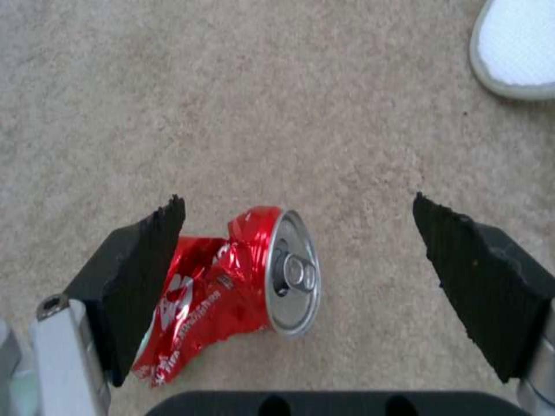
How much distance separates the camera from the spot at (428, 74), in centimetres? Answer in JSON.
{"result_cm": 26.1}
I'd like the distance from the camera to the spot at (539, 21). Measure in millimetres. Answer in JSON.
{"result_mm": 235}
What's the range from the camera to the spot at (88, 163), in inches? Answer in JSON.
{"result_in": 9.7}
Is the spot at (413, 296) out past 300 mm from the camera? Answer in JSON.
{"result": false}
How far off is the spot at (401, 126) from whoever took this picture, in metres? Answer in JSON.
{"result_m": 0.243}
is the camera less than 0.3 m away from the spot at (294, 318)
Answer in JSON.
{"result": true}
